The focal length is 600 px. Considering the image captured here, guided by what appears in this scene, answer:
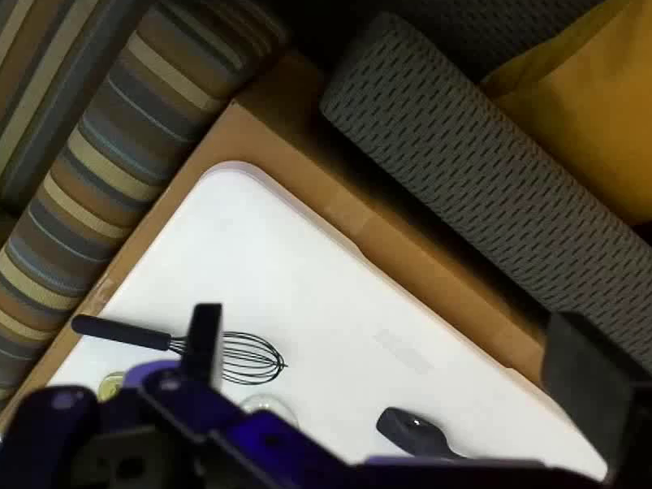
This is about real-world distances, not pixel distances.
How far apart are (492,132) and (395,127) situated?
0.101 metres

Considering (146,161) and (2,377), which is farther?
(2,377)

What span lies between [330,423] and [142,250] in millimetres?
319

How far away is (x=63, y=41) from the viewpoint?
82.2 cm

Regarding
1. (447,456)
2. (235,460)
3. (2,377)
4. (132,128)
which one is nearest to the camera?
(235,460)

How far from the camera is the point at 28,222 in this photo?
2.395 ft

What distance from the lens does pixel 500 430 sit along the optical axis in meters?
0.738

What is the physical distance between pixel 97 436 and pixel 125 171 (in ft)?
2.062

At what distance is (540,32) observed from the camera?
694mm

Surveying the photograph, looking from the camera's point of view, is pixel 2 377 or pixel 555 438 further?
pixel 2 377

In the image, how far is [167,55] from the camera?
0.646m

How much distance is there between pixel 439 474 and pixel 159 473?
0.173 ft

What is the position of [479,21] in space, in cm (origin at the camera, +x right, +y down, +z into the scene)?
(17.2, -25.1, 69.6)

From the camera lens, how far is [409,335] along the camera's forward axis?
69.0 centimetres

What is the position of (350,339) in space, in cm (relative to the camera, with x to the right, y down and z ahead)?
(2.8, 11.1, 69.9)

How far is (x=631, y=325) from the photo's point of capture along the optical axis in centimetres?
73.1

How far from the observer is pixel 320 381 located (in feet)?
2.383

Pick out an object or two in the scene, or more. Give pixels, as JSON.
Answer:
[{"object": "lid", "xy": [110, 387]}]
